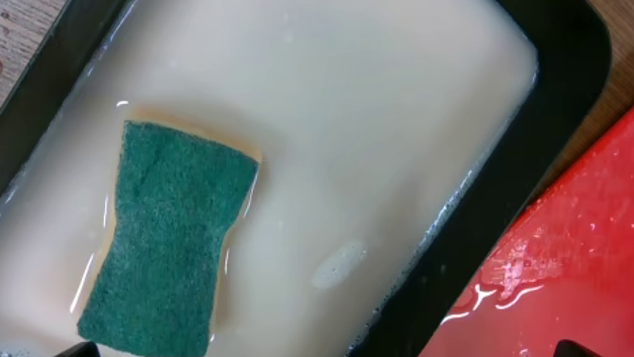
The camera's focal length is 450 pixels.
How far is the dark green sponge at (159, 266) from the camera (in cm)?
18.2
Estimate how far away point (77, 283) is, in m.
0.188
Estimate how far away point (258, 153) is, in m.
0.196
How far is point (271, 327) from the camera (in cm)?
21.9
